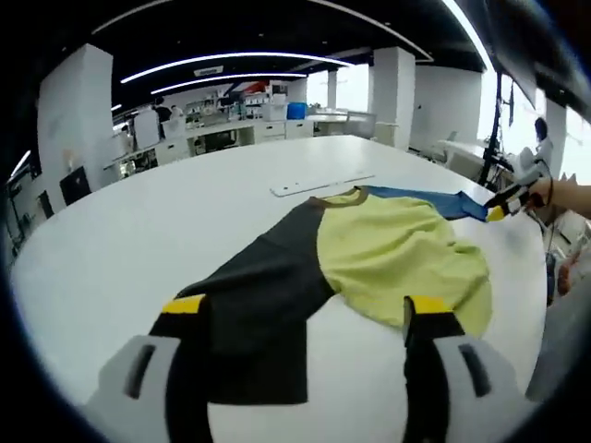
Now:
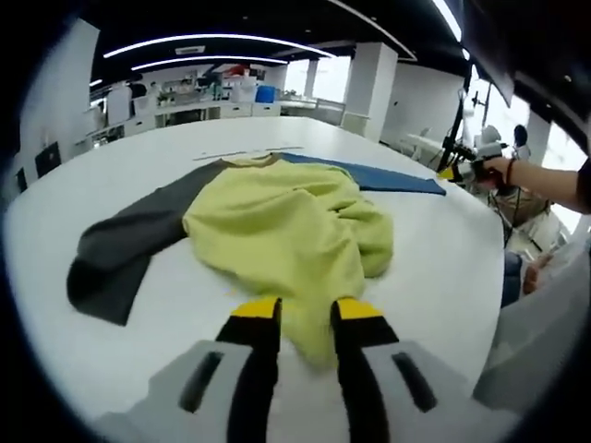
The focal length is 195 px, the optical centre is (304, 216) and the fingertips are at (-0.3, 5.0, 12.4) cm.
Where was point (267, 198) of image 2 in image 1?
[394, 243]
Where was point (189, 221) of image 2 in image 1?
[335, 278]
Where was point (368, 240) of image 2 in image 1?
[477, 271]
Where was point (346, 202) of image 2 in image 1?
[453, 240]
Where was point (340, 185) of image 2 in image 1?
[438, 222]
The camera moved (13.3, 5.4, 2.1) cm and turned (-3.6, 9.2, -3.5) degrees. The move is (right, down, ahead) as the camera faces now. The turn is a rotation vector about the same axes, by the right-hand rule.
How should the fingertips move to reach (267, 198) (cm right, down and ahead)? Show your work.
Match in image 1: (394, 243)
Lens distortion: too large to triangulate
Depth ≈ 26.5 cm
Right of the camera = (x − centre x) × depth ÷ focal length = (267 − 304) × 26.5 ÷ 195 = -5.0 cm
Down from the camera = (y − centre y) × depth ÷ focal length = (198 − 216) × 26.5 ÷ 195 = -2.4 cm
From the fingertips = (right, down, depth) − fingertips = (-5.0, -2.4, 26.5) − (-0.3, 5.0, 12.4) = (-4.7, -7.4, 14.1) cm
Would the fingertips close on that exact spot? no
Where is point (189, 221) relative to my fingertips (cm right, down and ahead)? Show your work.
Match in image 1: (335, 278)
Lens distortion: too large to triangulate
Depth ≈ 19.9 cm
Right of the camera ≈ -13.3 cm
Down from the camera ≈ 0.6 cm
From the fingertips = (right, down, depth) − fingertips = (-13.3, 0.6, 19.9) − (-0.3, 5.0, 12.4) = (-13.0, -4.4, 7.5) cm
Would the fingertips close on that exact spot? no
